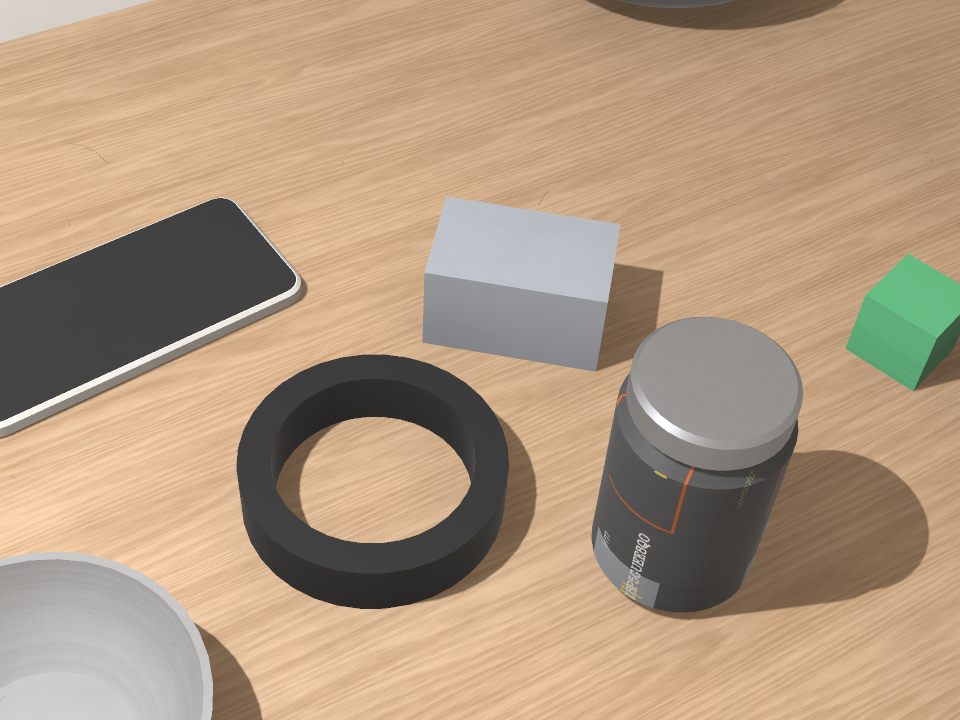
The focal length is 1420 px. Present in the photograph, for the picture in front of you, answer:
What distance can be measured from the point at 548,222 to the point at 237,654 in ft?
0.71

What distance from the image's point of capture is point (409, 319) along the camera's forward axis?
1.988ft

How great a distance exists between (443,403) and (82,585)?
15.0cm

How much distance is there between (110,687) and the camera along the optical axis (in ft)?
1.59

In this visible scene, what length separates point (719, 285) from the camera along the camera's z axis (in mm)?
628

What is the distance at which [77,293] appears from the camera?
595 millimetres

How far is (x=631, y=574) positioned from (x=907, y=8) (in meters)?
0.42

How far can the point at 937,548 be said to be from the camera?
54.3cm

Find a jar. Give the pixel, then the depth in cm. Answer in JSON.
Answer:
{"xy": [695, 462], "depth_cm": 44.9}

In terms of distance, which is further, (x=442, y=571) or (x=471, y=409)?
(x=471, y=409)

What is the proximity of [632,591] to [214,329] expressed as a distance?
0.21 m

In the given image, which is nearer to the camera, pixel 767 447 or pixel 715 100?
pixel 767 447

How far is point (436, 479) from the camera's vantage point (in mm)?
552

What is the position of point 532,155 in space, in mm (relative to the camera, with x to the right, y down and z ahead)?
(25, -98, 678)

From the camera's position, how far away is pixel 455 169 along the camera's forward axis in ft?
2.20

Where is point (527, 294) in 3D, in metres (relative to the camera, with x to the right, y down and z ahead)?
(0.019, -0.026, 0.565)

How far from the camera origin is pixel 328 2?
749 millimetres

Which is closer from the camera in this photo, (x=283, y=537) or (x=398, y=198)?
(x=283, y=537)
